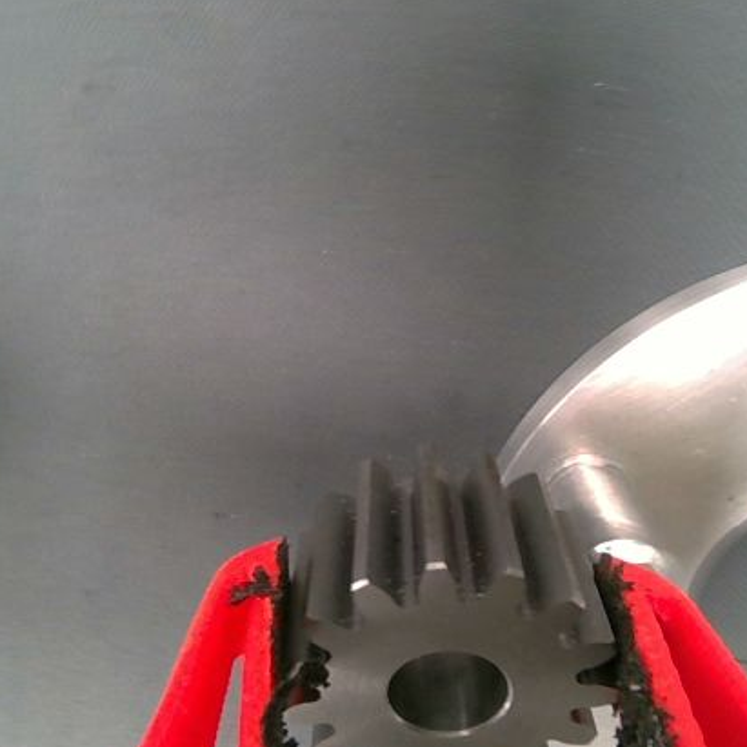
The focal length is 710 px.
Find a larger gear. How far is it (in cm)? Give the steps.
Position in the image: (448, 606)
Opposite edges: (299, 619), (611, 631)
Size in the image = sqrt((611 - 299)^2 + (631 - 619)^2) = 312 px
True size: about 3.6 cm
Depth = focal length * true size / size in the image = 710 * 3.6 / 312 = 8.2 cm
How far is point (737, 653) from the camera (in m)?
0.154
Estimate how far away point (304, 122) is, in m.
0.116
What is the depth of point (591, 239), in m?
0.121
